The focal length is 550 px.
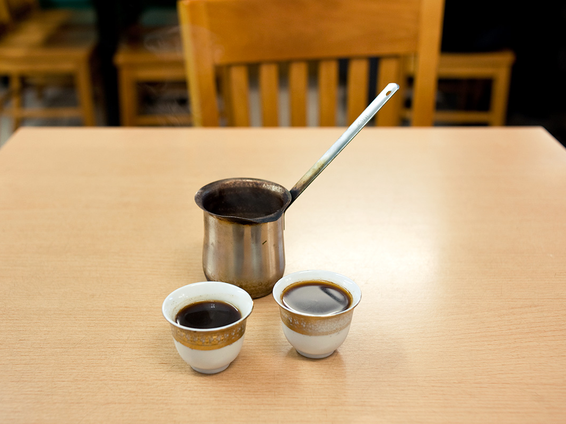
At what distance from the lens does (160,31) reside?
257 centimetres

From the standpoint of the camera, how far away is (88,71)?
2.46 metres

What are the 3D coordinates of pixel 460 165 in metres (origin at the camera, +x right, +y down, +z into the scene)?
(0.31, -0.08, 0.95)

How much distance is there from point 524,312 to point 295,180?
1.39 feet

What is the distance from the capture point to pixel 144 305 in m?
0.59

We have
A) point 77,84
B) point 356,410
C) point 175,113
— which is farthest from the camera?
point 175,113

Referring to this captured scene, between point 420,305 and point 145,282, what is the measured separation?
0.31m

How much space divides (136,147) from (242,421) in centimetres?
69

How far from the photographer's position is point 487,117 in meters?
2.29

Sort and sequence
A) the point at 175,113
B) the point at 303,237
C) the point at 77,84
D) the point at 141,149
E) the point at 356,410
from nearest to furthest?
the point at 356,410, the point at 303,237, the point at 141,149, the point at 77,84, the point at 175,113

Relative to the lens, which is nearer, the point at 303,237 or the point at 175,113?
the point at 303,237

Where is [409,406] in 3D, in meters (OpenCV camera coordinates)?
(0.11, 0.16, 0.46)

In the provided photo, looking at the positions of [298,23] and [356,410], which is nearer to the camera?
[356,410]

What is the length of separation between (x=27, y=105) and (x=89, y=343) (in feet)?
10.8

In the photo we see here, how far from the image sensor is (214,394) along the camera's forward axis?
474mm

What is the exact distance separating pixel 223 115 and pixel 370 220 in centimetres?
188

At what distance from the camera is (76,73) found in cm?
245

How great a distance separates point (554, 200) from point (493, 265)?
23 centimetres

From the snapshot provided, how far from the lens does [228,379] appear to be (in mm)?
491

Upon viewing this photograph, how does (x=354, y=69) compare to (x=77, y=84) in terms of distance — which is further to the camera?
(x=77, y=84)

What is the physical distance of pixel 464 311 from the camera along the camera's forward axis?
0.58 meters

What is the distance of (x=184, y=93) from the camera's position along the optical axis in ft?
9.66

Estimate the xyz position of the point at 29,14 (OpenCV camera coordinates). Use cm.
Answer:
(-139, -108, 298)
